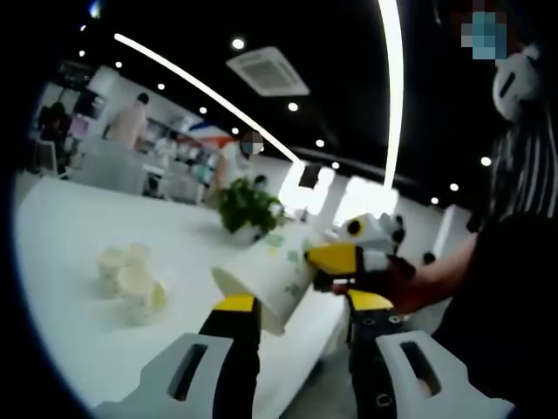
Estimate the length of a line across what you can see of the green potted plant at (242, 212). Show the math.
Physical size ≈ 25.9 cm
Opposite edges: (223, 225), (269, 195)
Size in the image = √((269 - 223)² + (225 - 195)²) = 55 px
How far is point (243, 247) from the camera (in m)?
0.865
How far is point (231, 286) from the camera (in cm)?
10.2
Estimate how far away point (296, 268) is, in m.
0.128
